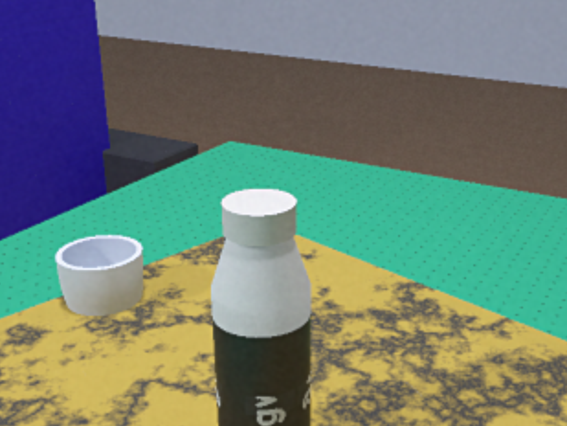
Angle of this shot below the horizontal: 22 deg
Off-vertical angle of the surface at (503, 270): 90 deg
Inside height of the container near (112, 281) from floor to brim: 2.7 centimeters
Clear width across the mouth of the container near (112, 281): 4.6 centimeters
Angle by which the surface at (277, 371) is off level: 90 deg
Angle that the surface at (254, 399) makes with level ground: 90 deg
